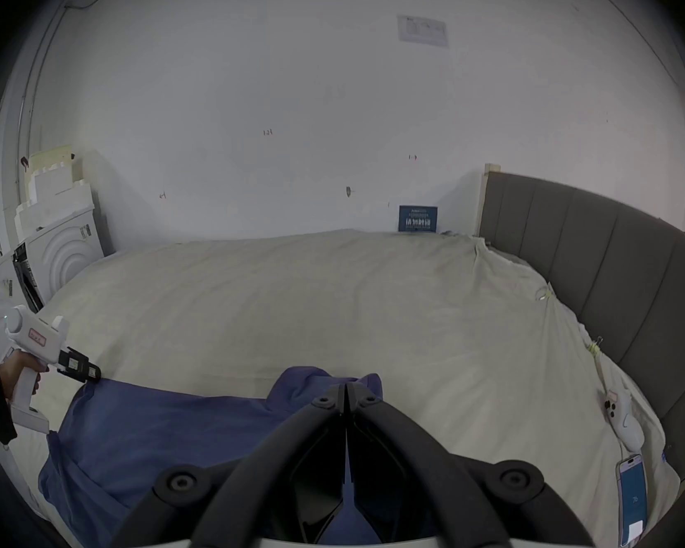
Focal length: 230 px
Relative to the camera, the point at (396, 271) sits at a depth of 622mm.
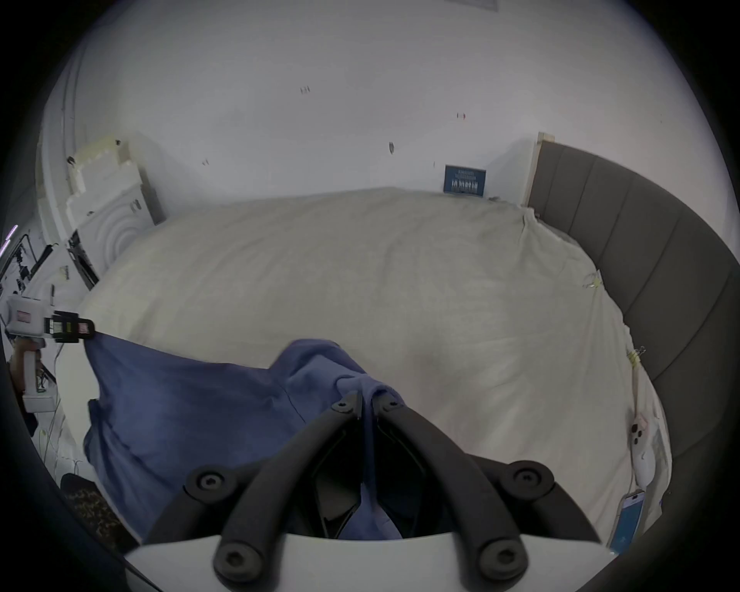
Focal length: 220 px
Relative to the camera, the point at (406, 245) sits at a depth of 467mm.
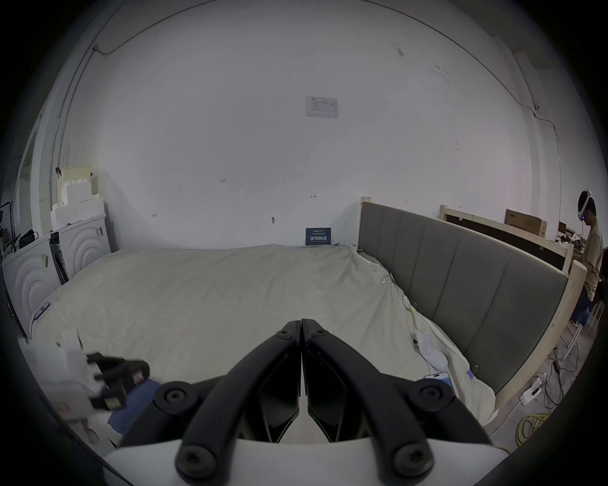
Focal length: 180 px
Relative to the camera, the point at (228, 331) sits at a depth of 460mm.
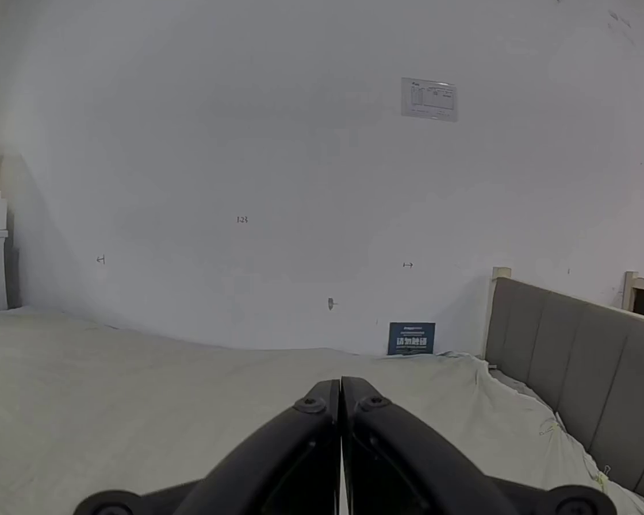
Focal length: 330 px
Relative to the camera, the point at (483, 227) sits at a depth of 1143mm.
